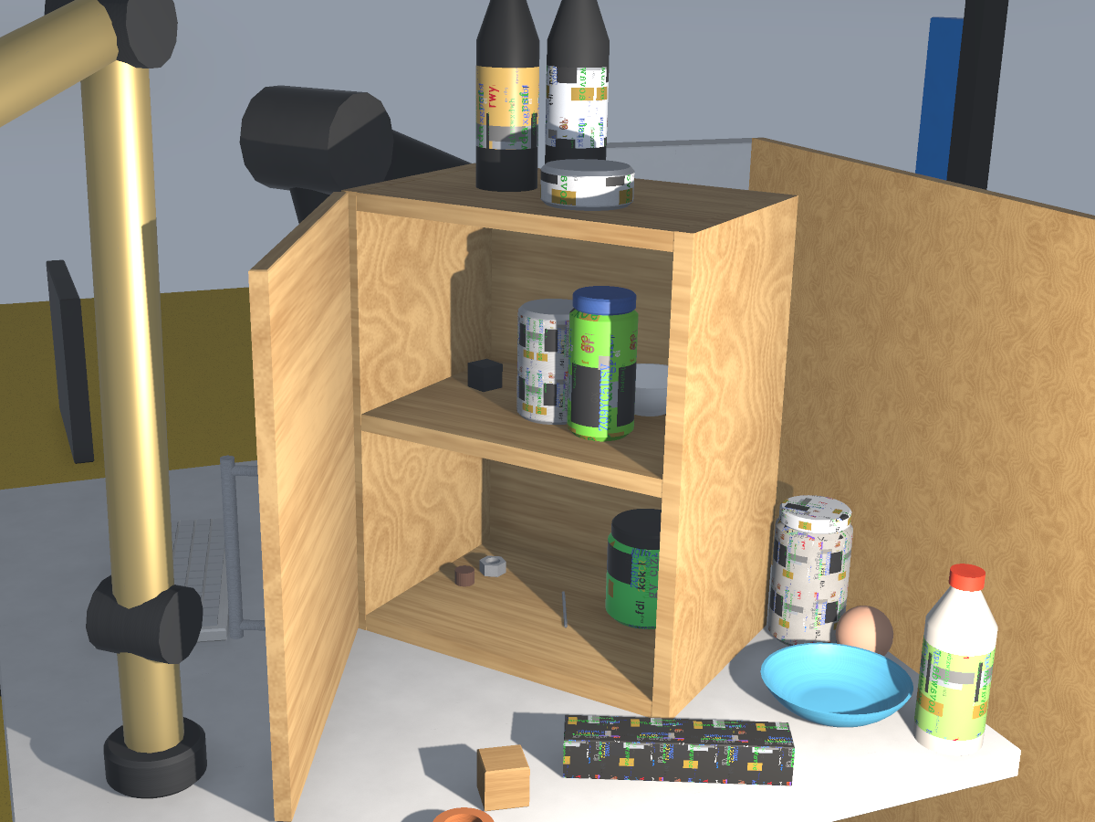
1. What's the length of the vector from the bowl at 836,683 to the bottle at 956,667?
0.16 m
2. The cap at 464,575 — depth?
1.52 m
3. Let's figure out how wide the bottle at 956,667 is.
0.06 m
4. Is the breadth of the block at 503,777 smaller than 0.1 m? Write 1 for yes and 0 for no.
1
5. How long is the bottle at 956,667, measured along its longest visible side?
0.17 m
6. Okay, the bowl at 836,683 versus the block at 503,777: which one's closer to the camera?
the block
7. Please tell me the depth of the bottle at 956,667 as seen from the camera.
1.23 m
